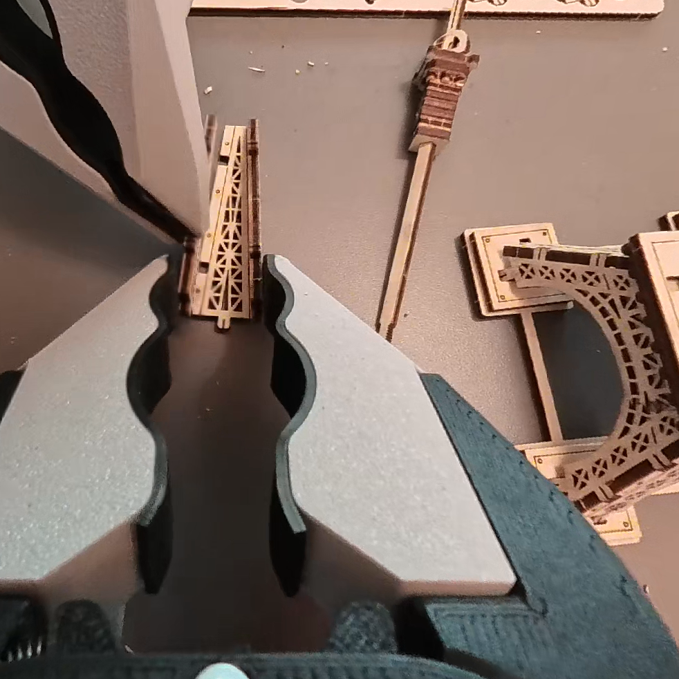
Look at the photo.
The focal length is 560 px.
How much distance separates the camera from the point at x=260, y=541 (inches)? Answer: 5.4 inches
How much distance separates the camera from the point at x=675, y=297 (inches)? Answer: 5.2 inches
How much distance separates the camera from the point at x=209, y=301 (inches)? Answer: 5.8 inches
How much distance separates the camera from the point at x=406, y=165 (inches)? Answer: 6.7 inches
How much distance separates the camera from the point at x=261, y=89 (inches)? Answer: 6.6 inches
How much distance separates the camera from the point at x=206, y=568 (inches)? Answer: 5.3 inches
10 inches: is the point at x=346, y=75 farther than that from the camera? True or false? Answer: false
Please compute the straight-line distance between the point at x=209, y=301 and the point at x=406, y=165. (Unit: inches) Answer: 2.8 inches
